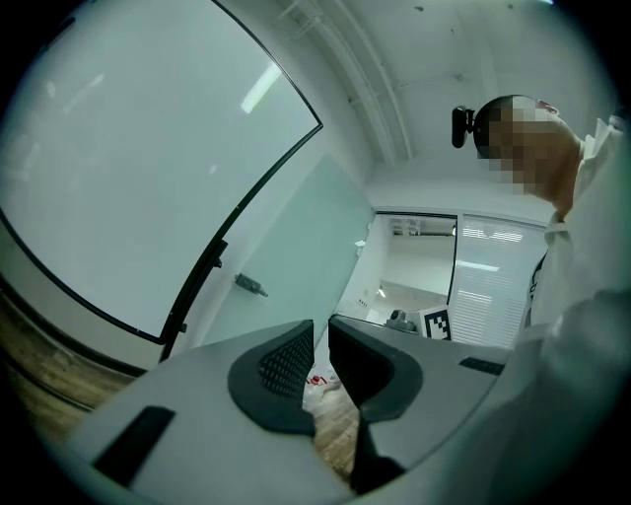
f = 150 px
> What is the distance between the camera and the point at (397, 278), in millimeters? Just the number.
2970
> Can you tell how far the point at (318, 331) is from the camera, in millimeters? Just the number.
1407
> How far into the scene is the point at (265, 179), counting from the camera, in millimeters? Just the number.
412
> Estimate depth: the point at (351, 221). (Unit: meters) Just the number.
1.524
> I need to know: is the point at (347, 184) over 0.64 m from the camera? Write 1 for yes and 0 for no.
1
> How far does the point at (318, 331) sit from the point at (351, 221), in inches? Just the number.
46.8
